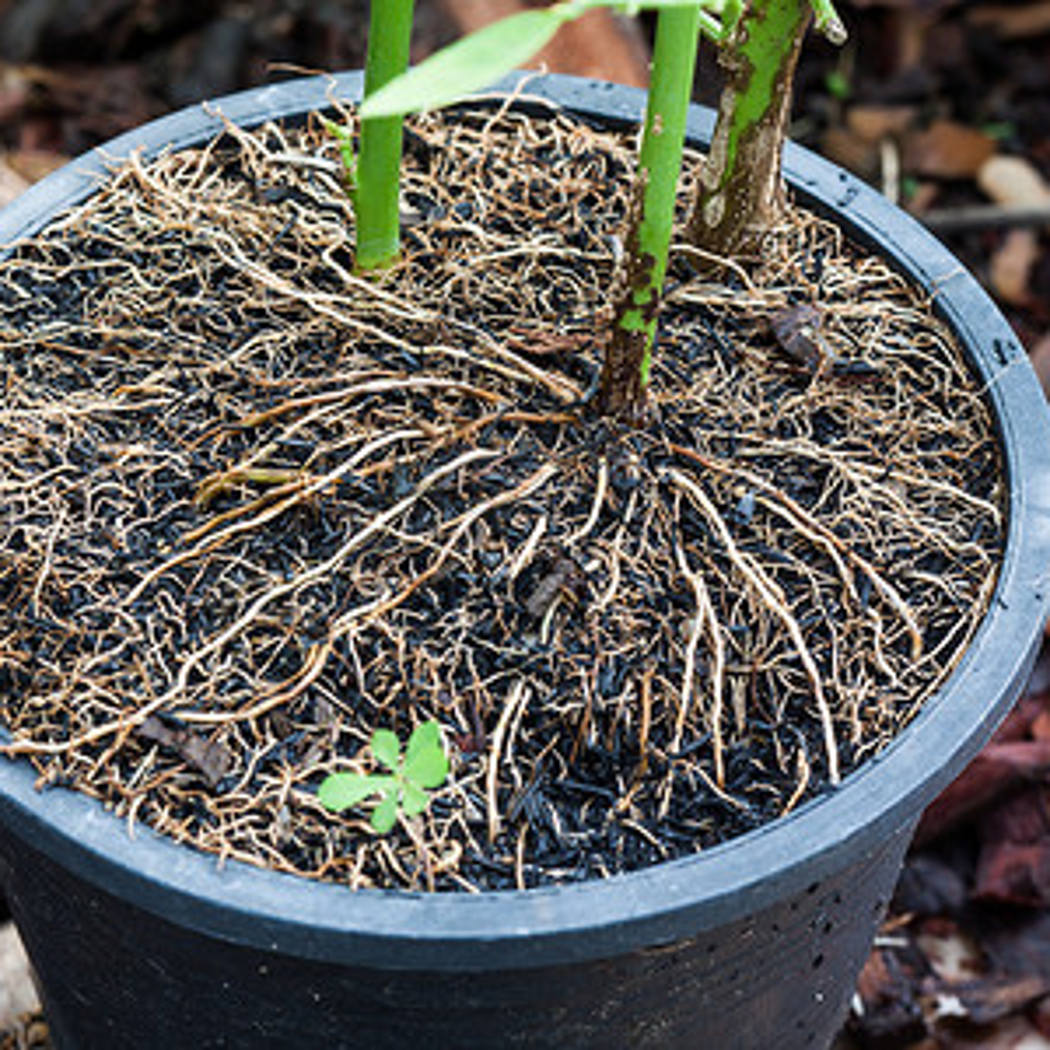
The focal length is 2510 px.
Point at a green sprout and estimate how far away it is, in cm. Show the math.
Position in the image: (393, 785)
Endpoints: (334, 810), (442, 747)
Size in the image = sqrt((442 - 334)^2 + (810 - 747)^2) = 125 px
Real size ≈ 3.1 cm
Distance from the camera = focal length * real size / size in the image = 2510 * 3.1 / 125 = 62.2 cm
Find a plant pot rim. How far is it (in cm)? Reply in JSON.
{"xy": [477, 915], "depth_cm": 59.7}
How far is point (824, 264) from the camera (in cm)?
73.8
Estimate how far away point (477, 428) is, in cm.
67.6
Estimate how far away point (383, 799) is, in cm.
61.9
